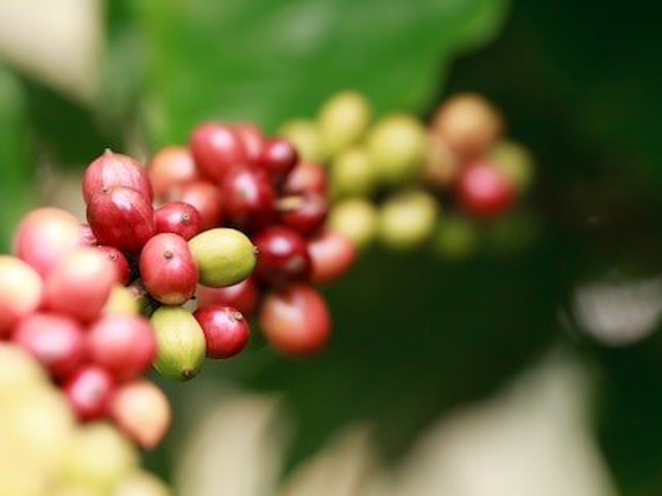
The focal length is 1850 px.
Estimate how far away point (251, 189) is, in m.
0.350
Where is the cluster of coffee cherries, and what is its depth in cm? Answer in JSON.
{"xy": [14, 485], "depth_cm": 25.3}
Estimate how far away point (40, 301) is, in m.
0.297
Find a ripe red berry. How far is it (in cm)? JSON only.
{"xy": [79, 284], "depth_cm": 28.7}
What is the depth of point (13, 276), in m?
0.295
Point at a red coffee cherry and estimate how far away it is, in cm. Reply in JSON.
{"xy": [2, 292], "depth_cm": 29.5}
